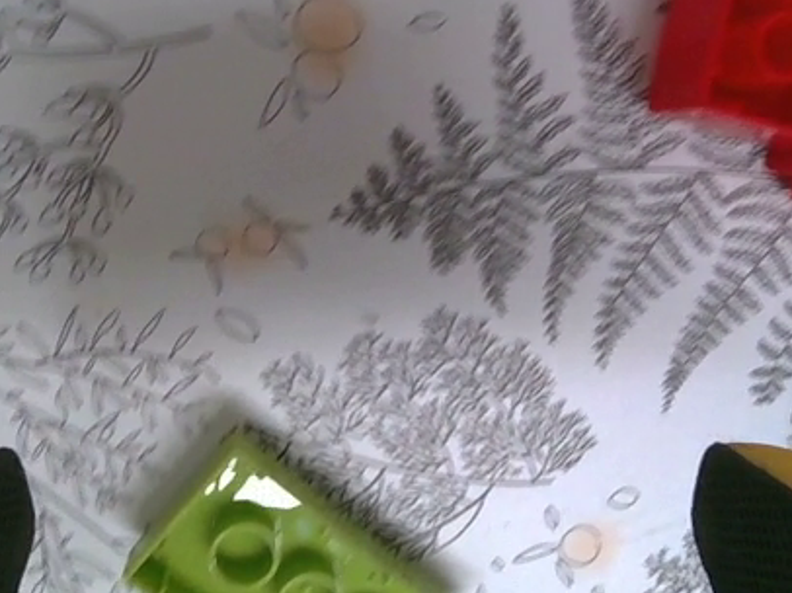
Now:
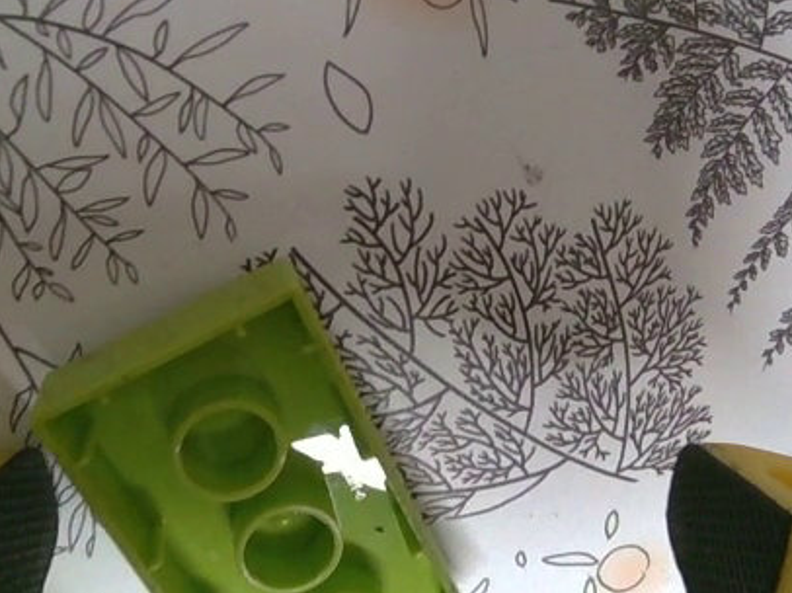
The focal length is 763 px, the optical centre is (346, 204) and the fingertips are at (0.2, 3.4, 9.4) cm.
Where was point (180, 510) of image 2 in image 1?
out of view
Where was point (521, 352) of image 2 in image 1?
[422, 424]
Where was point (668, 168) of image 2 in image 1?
[457, 277]
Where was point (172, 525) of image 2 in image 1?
out of view
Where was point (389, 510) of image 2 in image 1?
[373, 562]
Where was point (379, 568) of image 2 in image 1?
out of view
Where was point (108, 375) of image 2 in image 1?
[158, 536]
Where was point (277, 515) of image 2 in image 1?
[301, 587]
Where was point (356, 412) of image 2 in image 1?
[316, 506]
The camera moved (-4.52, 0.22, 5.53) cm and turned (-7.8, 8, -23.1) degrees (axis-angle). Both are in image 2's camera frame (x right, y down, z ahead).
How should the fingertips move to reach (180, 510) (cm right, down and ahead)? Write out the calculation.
In image 1: out of view, so can't triangulate
Depth ≈ 9.2 cm
Right of the camera = (x − centre x) × depth ÷ focal length = (180 − 346) × 9.2 ÷ 763 = -2.0 cm
Down from the camera = (y − centre y) × depth ÷ focal length = (510 − 204) × 9.2 ÷ 763 = 3.7 cm
Offset = (right, down, depth) − fingertips = (-2.0, 3.7, 9.2) − (0.2, 3.4, 9.4) = (-2.2, 0.3, -0.2) cm
If I closed now, would that point be between the fingertips? maybe
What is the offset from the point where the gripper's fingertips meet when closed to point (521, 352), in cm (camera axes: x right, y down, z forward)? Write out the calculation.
In image 1: (422, 424)
Lens distortion: small
Corrected for the turn = (422, 424) rotated by (7.8, -8, 23.1) degrees = (248, 309)
Parallax in x = 248 − 521 = -273 px
Pixels from centre = 248 − 346 = -98 px
Depth = (focal length × move right − pixels from centre × move ahead) ÷ parallax = (763 × (-4.52) − (-98) × 5.53) ÷ (-273) = (-3448.76 − (-541.94)) ÷ (-273) = -2906.82 ÷ (-273) = 10.6 cm
Right of the camera = (x − centre x) × depth ÷ focal length = (521 − 346) × 10.6 ÷ 763 = 2.4 cm
Down from the camera = (y − centre y) × depth ÷ focal length = (352 − 204) × 10.6 ÷ 763 = 2.1 cm
Offset = (right, down, depth) − fingertips = (2.4, 2.1, 10.6) − (0.2, 3.4, 9.4) = (2.2, -1.3, 1.2) cm
If I closed now, would that point be between the fingertips? no
